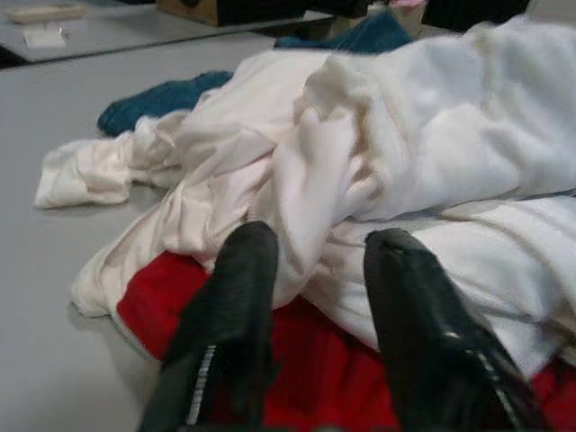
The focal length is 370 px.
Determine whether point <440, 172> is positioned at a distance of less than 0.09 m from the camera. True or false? false
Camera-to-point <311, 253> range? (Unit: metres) 0.128 m
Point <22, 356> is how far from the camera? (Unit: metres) 0.174 m
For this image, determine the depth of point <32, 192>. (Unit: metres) 0.277 m
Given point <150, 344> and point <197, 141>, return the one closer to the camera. point <150, 344>
